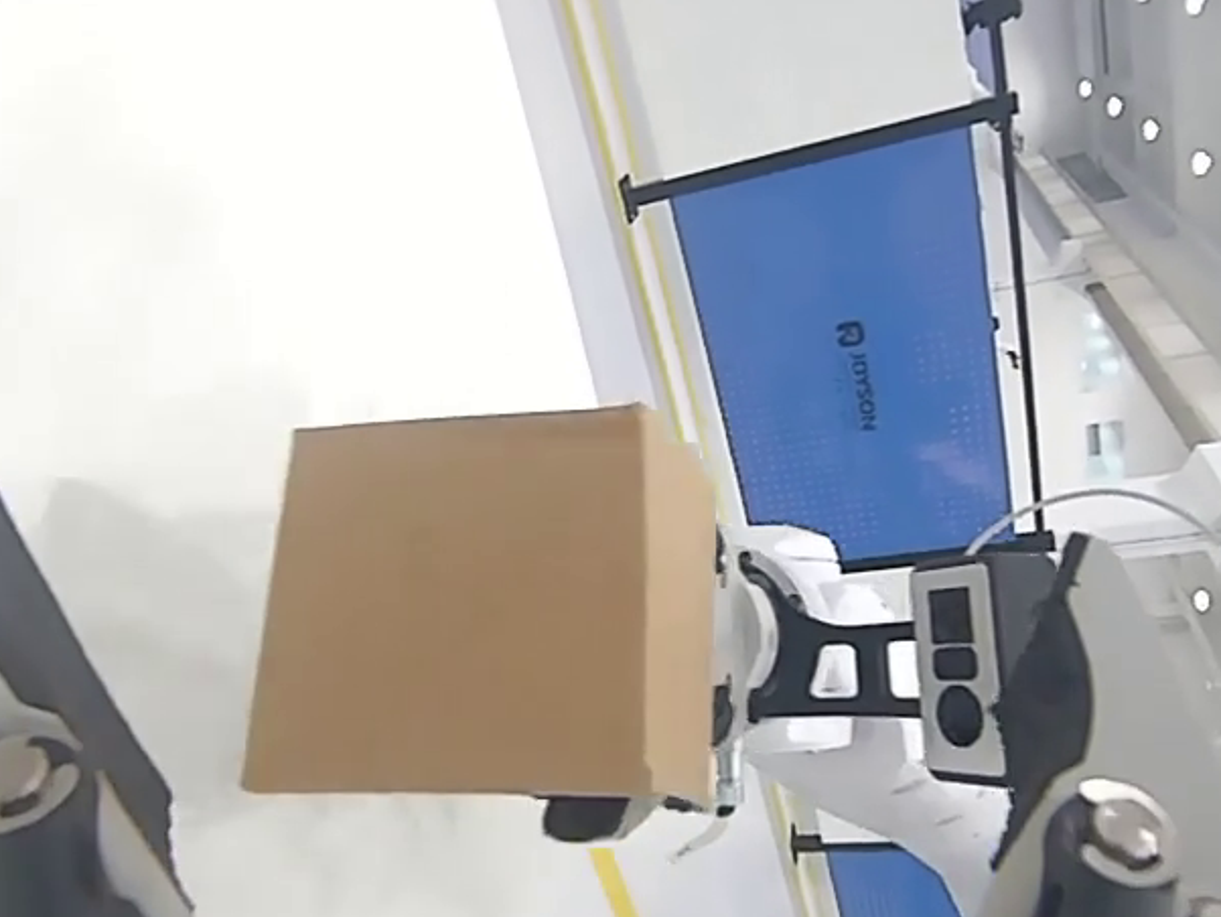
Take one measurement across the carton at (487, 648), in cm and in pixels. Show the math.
Real size ≈ 7.8 cm
Opposite edges: (478, 793), (504, 414)
Size in the image = sqrt((504 - 478)^2 + (793 - 414)^2) = 380 px
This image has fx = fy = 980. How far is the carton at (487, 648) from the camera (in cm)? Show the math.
Distance from the camera = focal length * real size / size in the image = 980 * 7.8 / 380 = 20.1 cm
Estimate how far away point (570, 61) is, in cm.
286.7
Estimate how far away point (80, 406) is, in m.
0.263
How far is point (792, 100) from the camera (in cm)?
282.4
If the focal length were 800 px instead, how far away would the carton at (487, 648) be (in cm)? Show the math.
Distance from the camera = focal length * real size / size in the image = 800 * 7.8 / 380 = 16.4 cm
